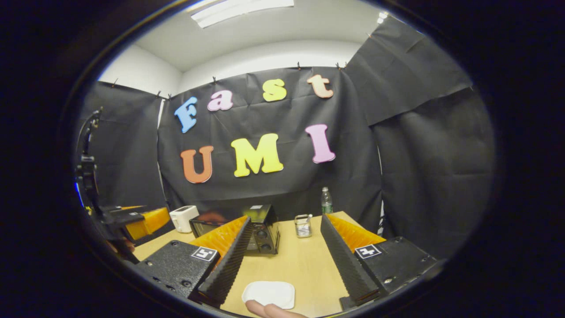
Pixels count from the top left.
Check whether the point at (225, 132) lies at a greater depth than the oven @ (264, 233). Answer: yes
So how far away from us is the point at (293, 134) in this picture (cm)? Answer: 100.6cm.
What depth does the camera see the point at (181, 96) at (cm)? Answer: The point at (181, 96) sits about 106.6cm away.
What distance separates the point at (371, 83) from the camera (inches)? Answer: Somewhere near 29.8in.
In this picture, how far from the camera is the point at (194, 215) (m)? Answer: Approximately 0.815m.
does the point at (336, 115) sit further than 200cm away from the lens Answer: no
